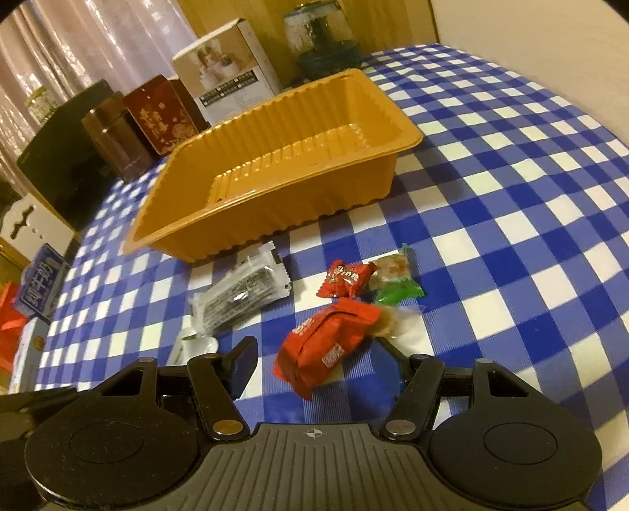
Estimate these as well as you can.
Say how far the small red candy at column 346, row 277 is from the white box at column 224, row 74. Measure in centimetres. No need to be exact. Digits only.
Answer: 43
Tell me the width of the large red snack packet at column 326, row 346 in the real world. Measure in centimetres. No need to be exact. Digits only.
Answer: 3
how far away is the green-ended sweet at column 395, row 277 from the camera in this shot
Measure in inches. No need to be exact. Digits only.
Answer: 7
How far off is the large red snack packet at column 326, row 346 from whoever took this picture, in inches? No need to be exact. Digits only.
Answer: 6
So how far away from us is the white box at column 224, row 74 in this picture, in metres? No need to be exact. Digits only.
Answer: 0.40
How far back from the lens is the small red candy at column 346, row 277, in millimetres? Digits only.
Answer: 190
